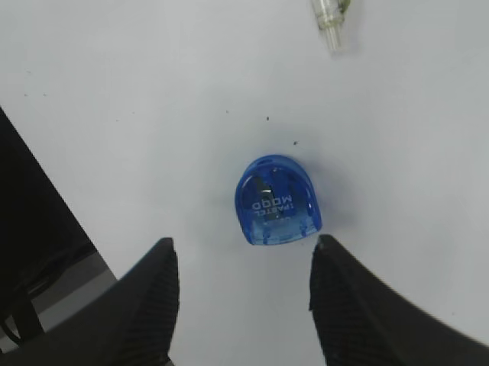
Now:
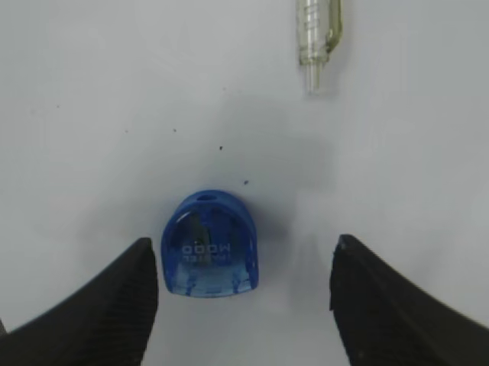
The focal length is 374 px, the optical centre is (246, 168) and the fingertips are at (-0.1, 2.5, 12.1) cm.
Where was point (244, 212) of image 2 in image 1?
[297, 167]
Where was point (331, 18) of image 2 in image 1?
out of view
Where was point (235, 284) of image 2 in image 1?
[303, 229]
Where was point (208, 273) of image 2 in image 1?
[279, 223]
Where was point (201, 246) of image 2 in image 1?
[267, 201]
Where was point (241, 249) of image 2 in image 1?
[301, 198]
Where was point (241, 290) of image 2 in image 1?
[308, 232]
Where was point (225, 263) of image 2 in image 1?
[290, 211]
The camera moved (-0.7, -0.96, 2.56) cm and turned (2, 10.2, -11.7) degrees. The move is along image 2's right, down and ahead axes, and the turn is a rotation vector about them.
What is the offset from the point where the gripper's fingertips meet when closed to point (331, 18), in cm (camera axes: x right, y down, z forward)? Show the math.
Match in image 1: out of view, so can't triangulate
Depth by eye ≈ 13.3 cm
Right of the camera = (x − centre x) × depth ÷ focal length = (331 − 246) × 13.3 ÷ 374 = 3.0 cm
Down from the camera = (y − centre y) × depth ÷ focal length = (18 − 168) × 13.3 ÷ 374 = -5.3 cm
Offset = (right, down, depth) − fingertips = (3.0, -5.3, 13.3) − (-0.1, 2.5, 12.1) = (3.1, -7.8, 1.2) cm
Would the fingertips close on that exact spot? no
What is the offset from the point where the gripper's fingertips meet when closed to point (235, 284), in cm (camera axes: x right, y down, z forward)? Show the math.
Match in image 1: (303, 229)
Lens distortion: small
Corrected for the turn = (303, 229) rotated by (-2, -10.2, 11.7) degrees = (222, 245)
Shift in y = 245 − 284 = -39 px
Pixels from centre = 245 − 168 = 77 px
Depth = (focal length × move down − pixels from centre × move ahead) ÷ shift = (374 × (-0.96) − 77 × 2.56) ÷ (-39) = (-359.04 − 197.12) ÷ (-39) = -556.16 ÷ (-39) = 14.3 cm
Right of the camera = (x − centre x) × depth ÷ focal length = (235 − 246) × 14.3 ÷ 374 = -0.4 cm
Down from the camera = (y − centre y) × depth ÷ focal length = (284 − 168) × 14.3 ÷ 374 = 4.4 cm
Offset = (right, down, depth) − fingertips = (-0.4, 4.4, 14.3) − (-0.1, 2.5, 12.1) = (-0.3, 1.9, 2.2) cm
Would the fingertips close on that exact spot? no
